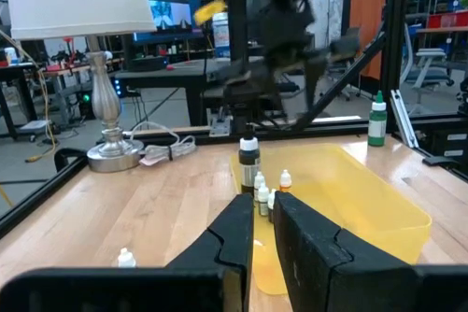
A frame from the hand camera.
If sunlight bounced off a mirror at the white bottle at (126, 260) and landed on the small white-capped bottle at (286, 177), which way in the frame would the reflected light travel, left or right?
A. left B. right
B
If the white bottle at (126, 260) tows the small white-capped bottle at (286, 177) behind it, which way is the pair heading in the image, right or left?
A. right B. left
B
